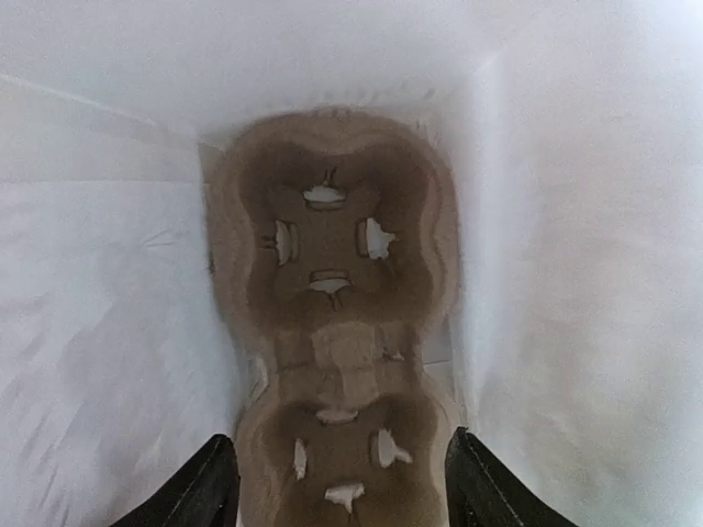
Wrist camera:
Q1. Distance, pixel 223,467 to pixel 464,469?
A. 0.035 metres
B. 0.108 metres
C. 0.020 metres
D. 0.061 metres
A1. D.

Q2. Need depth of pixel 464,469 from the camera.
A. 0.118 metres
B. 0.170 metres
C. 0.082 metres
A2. C.

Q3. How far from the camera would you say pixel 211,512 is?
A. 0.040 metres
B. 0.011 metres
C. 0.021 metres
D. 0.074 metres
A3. D.

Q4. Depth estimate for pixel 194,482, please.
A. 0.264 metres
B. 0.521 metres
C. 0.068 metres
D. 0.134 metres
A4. C.

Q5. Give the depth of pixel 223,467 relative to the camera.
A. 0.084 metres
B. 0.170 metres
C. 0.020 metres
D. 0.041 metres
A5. A.

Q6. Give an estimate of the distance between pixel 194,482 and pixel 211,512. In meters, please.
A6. 0.015 metres.

